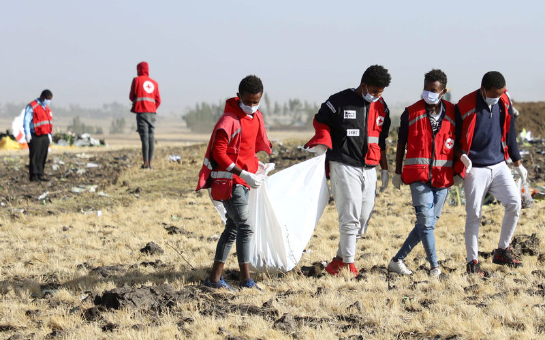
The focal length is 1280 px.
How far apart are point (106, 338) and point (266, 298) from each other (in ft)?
6.37

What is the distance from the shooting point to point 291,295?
984 cm

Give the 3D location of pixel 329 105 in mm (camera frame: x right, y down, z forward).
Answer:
(474, -533, 10625)

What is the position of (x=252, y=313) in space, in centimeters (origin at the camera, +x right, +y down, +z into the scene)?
(-14, 101, 899)

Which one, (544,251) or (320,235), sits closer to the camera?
(544,251)

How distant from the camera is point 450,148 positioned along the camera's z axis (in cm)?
1066

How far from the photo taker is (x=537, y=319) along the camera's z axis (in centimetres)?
830

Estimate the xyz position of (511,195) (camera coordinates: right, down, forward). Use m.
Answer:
(2.04, 0.22, 10.89)

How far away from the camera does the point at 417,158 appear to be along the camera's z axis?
1056cm

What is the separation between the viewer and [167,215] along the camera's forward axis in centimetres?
1875

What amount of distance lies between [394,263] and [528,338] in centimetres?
384

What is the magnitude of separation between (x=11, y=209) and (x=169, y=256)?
7.30 meters

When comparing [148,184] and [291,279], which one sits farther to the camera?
[148,184]

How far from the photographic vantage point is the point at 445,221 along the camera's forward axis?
54.5 ft

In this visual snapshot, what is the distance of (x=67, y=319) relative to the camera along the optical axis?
891 cm

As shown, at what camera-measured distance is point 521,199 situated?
11.3m

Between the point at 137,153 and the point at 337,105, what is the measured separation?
22335 millimetres

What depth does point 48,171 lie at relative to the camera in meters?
27.7

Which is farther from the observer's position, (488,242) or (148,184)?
(148,184)

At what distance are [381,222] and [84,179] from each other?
406 inches

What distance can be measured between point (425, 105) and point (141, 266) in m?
3.59

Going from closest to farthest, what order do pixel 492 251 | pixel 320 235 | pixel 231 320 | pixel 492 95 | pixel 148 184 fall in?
pixel 231 320
pixel 492 95
pixel 492 251
pixel 320 235
pixel 148 184

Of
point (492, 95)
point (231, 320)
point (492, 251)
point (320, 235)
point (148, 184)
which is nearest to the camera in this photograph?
point (231, 320)
